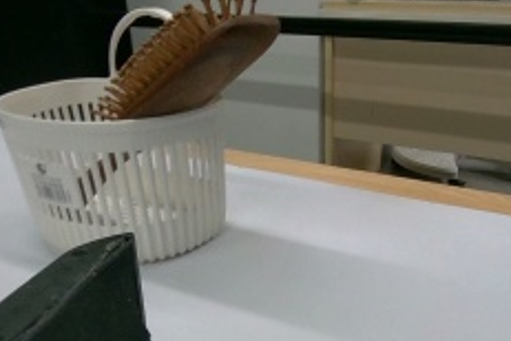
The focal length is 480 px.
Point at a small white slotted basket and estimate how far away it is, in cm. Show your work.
Location: (120, 176)
Opposite edges: (16, 170), (222, 170)
Span in the image = 222 - 16 = 206 px
True span ≈ 13.2 cm
Distance from the camera = focal length * true span / span in the image = 480 * 13.2 / 206 = 30.8 cm
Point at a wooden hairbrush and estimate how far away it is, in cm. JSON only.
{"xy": [211, 40], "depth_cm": 24.8}
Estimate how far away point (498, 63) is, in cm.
129.0
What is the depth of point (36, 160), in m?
0.295
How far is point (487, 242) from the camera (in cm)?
35.4
